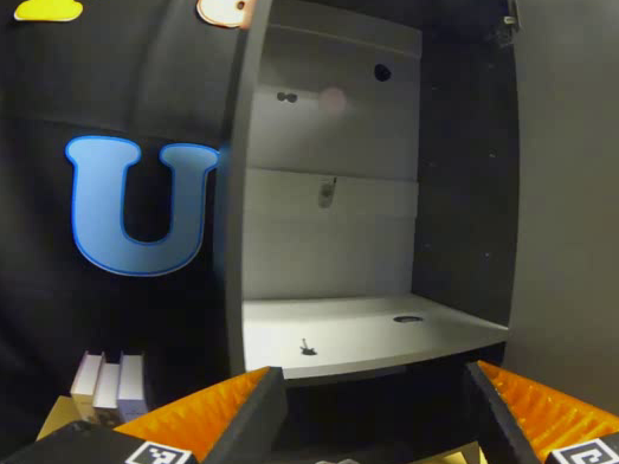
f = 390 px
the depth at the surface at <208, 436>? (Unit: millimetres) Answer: 102 millimetres.
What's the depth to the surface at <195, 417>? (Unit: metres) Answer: 0.112 metres.
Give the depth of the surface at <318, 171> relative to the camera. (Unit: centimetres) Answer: 63.4 centimetres.
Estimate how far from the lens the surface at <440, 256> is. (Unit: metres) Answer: 0.618 metres.
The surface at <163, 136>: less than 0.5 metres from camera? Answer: No.
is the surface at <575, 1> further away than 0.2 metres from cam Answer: Yes.
